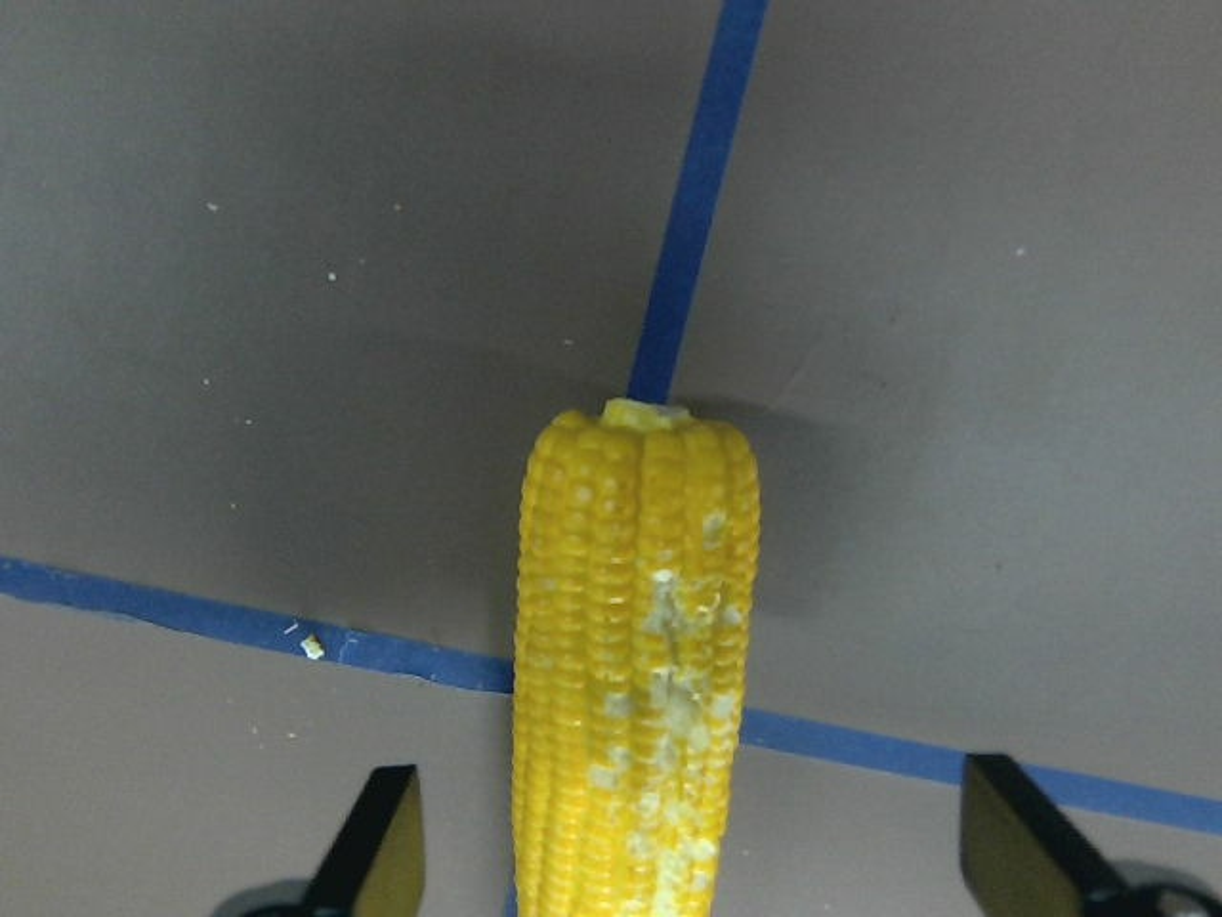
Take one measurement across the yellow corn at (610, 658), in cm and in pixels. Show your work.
Physical span: about 5.0 cm
Edges: (513, 654), (746, 665)
Span in the image = sqrt((746 - 513)^2 + (665 - 654)^2) = 233 px
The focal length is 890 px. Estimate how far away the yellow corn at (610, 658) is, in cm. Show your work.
Depth = focal length * physical span / span in the image = 890 * 5.0 / 233 = 19.1 cm
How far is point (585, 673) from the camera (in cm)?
17.9
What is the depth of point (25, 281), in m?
0.20
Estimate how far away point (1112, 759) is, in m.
0.24
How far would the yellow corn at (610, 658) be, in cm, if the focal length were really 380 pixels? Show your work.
Depth = focal length * physical span / span in the image = 380 * 5.0 / 233 = 8.2 cm
